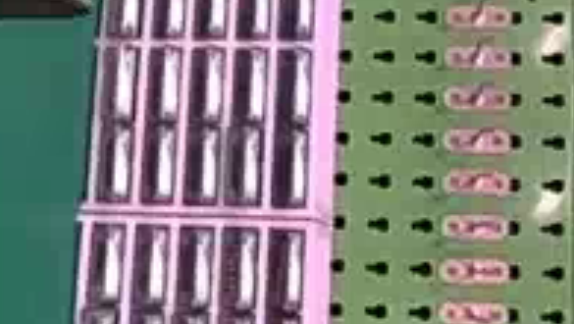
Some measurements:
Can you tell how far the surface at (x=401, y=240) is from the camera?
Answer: ~0.723 meters.
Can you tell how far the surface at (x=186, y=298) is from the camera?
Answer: ~0.599 meters.
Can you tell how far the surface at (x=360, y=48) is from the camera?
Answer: ~0.768 meters.
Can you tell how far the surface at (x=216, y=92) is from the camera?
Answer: ~0.626 meters.
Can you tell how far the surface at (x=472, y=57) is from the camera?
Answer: ~0.740 meters.
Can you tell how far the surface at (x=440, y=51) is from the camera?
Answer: ~0.749 meters.
